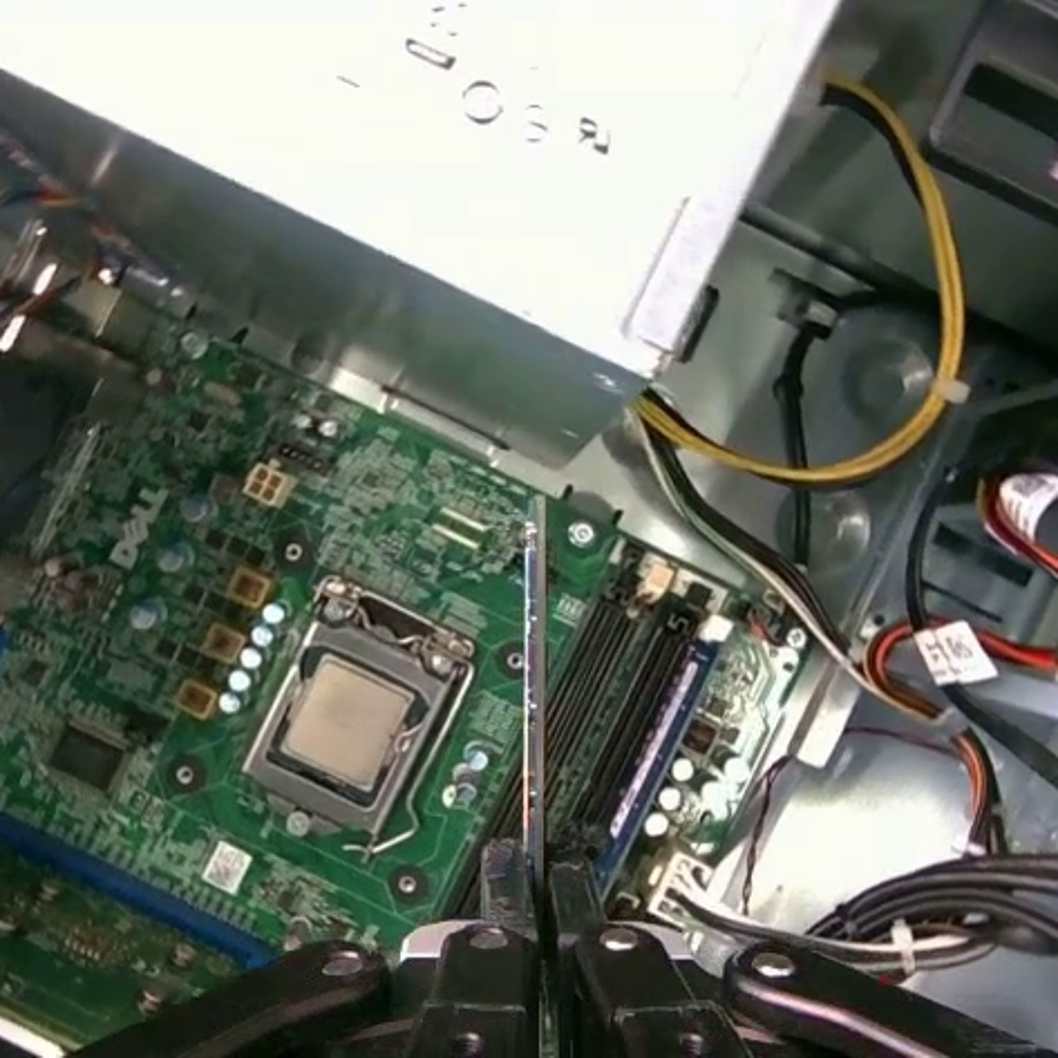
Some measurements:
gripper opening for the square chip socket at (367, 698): 5 centimetres
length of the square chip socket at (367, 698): 7 centimetres
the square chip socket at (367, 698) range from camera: 26 centimetres
